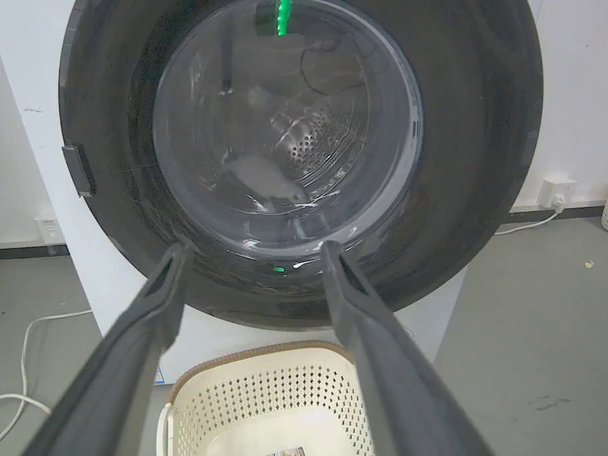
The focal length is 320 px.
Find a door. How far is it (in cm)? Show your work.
Position in the image: (469, 133)
Endpoints: (68, 165), (529, 165)
Apparent span = 529 - 68 = 461 px
True span ≈ 49.2 cm
Depth = focal length * true span / apparent span = 320 * 49.2 / 461 = 34.2 cm
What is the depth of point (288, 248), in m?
0.461
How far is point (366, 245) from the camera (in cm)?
43.1
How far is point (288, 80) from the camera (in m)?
0.399
